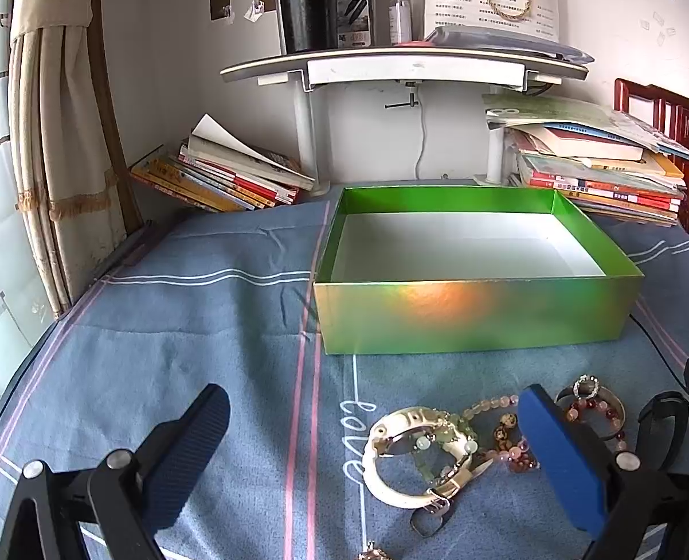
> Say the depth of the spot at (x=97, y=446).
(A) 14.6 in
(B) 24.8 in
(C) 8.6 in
C
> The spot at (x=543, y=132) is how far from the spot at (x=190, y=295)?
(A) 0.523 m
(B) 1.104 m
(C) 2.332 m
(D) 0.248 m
A
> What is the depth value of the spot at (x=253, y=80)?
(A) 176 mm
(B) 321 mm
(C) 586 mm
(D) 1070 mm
C
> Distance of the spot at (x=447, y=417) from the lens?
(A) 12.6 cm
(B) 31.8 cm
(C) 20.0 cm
C
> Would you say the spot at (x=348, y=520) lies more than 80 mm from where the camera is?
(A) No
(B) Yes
B
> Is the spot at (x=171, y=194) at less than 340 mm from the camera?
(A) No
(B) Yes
A
